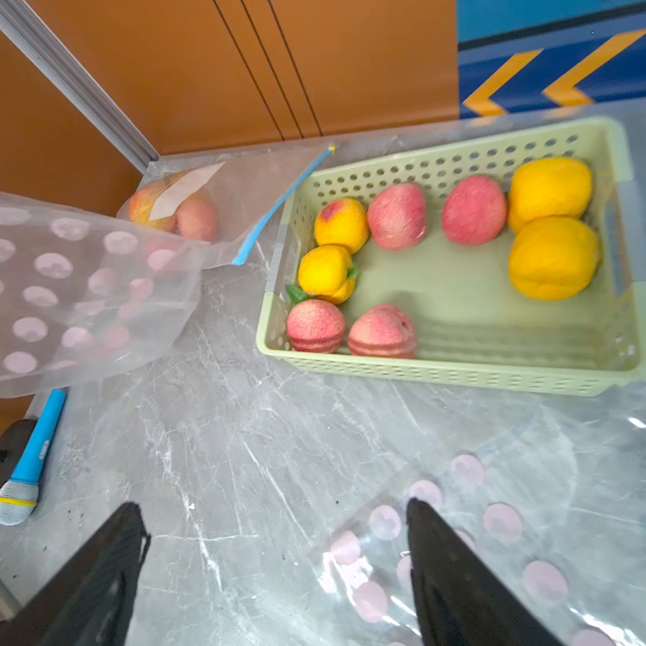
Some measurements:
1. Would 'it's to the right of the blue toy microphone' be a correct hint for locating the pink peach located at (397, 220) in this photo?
yes
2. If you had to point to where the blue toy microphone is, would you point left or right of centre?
left
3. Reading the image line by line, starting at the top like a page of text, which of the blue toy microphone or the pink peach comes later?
the blue toy microphone
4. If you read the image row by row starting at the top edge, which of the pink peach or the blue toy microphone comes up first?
the pink peach
